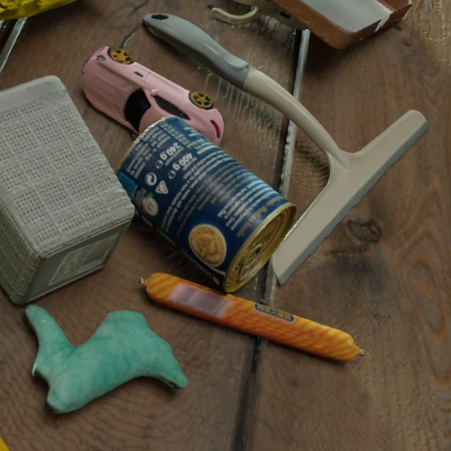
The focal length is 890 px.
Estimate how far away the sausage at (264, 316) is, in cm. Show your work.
Edge pixels: (141, 282), (361, 354)
Physical size ~ 15.9 cm
Size in pixels = sqrt((361 - 141)**2 + (354 - 282)**2) = 231 px
Depth = focal length * physical size / size in pixels = 890 * 15.9 / 231 = 61.3 cm
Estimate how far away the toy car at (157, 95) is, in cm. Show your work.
Edge pixels: (83, 68), (222, 142)
Physical size ~ 12.2 cm
Size in pixels = sqrt((222 - 83)**2 + (142 - 68)**2) = 157 px
Depth = focal length * physical size / size in pixels = 890 * 12.2 / 157 = 69.2 cm
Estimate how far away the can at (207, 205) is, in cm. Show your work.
Edge pixels: (130, 147), (271, 256)
Physical size ~ 12.5 cm
Size in pixels = sqrt((271 - 130)**2 + (256 - 147)**2) = 178 px
Depth = focal length * physical size / size in pixels = 890 * 12.5 / 178 = 62.5 cm
